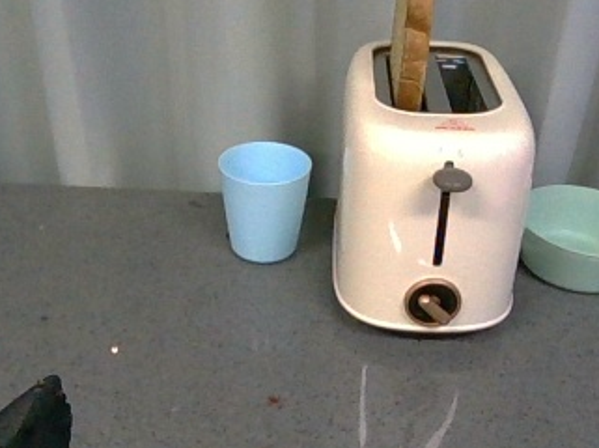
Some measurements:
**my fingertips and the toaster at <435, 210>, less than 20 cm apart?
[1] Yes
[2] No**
2

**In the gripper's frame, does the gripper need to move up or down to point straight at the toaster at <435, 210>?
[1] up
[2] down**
2

